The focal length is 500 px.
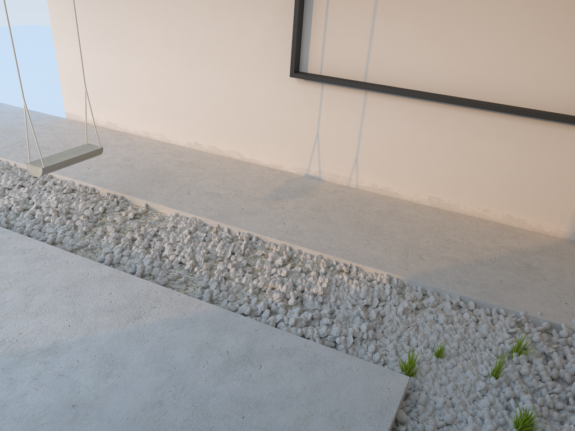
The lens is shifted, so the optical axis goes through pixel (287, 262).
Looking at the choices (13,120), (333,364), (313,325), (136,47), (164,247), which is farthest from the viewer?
(13,120)

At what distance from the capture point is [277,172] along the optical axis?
4.01 m

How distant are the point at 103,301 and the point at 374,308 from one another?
1333 millimetres

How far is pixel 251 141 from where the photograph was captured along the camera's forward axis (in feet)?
13.3

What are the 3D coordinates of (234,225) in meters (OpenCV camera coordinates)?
(-0.34, -0.23, 3.15)

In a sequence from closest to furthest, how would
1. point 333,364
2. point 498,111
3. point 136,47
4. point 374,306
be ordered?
point 333,364
point 374,306
point 498,111
point 136,47

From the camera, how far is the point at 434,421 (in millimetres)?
1884

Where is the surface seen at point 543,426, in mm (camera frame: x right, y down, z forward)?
(968, 623, 1876)

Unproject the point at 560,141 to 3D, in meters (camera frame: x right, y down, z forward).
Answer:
(1.69, -0.75, 3.08)

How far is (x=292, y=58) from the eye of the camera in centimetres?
349

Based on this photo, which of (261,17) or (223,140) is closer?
(261,17)

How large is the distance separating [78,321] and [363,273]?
58.8 inches

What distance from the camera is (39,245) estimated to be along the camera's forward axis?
2669 millimetres

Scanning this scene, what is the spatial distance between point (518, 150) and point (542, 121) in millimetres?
218

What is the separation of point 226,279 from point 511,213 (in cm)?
204

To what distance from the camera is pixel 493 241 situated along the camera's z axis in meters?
3.22

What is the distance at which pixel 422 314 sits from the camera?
2.52m

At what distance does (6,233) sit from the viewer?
276cm

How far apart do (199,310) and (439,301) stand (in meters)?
1.28

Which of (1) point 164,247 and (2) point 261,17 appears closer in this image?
(1) point 164,247

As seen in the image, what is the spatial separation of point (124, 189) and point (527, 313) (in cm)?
269

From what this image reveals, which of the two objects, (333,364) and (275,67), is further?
(275,67)

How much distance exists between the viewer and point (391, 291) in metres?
2.68
